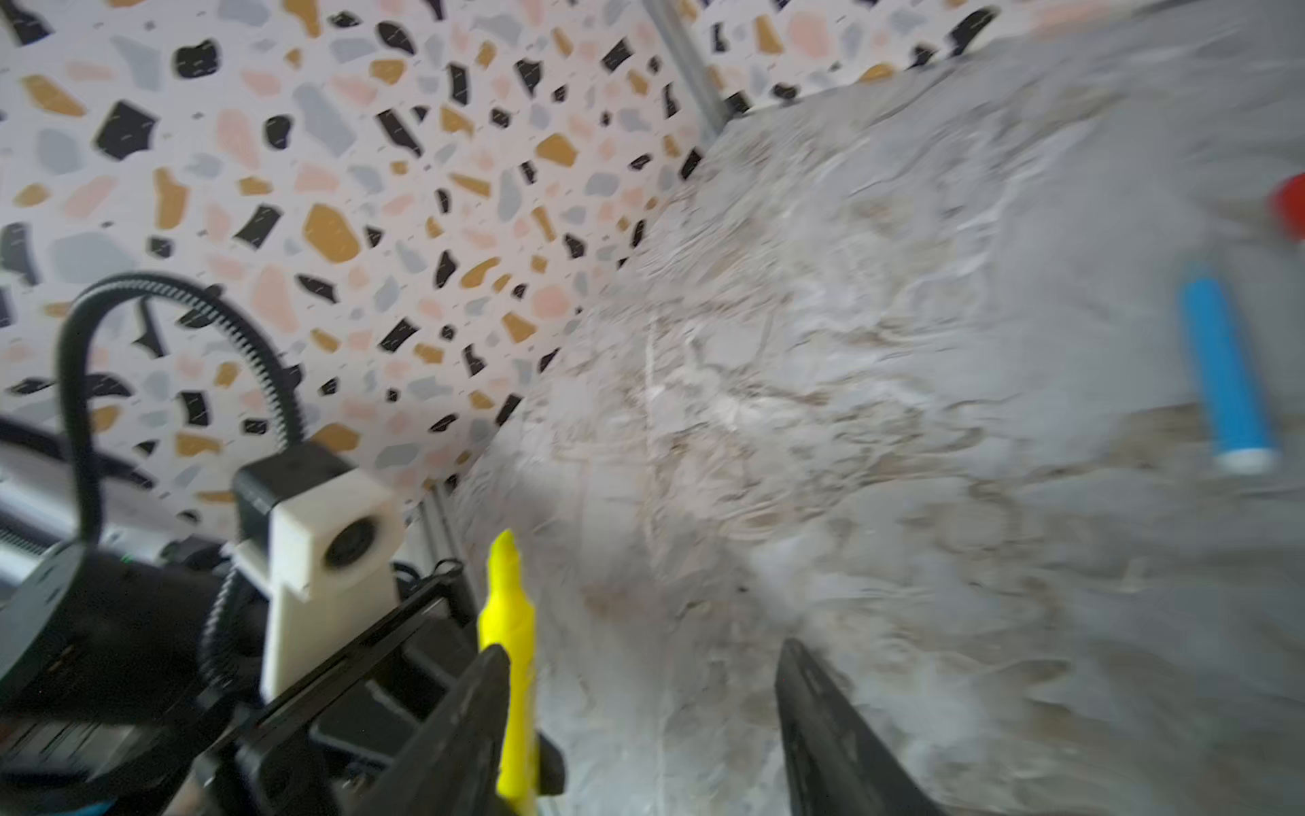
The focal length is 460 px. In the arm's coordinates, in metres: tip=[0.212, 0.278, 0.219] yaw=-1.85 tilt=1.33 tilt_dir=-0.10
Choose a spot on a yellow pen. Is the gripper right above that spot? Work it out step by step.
Yellow pen: pixel (505, 624)
Where the gripper would land: (907, 794)
Offset right in the picture ≈ -0.045 m
Offset up in the picture ≈ 0.018 m
Picture right, in the arm's axes = (cos(yaw), sin(yaw)) = (cos(-1.85), sin(-1.85)) = (-0.276, -0.961)
Picture up, in the arm's axes = (-sin(yaw), cos(yaw)) = (0.961, -0.276)
Move = offset right × picture right + offset up × picture up = -0.045 × (-0.276, -0.961) + 0.018 × (0.961, -0.276) = (0.030, 0.038) m
Goal = tip + move = (0.212, 0.278) + (0.030, 0.038) = (0.242, 0.316) m
Distance to move = √(0.030² + 0.038²) = 0.048 m
Lined up (within 0.02 m)? 0.048 ≥ 0.02, so no
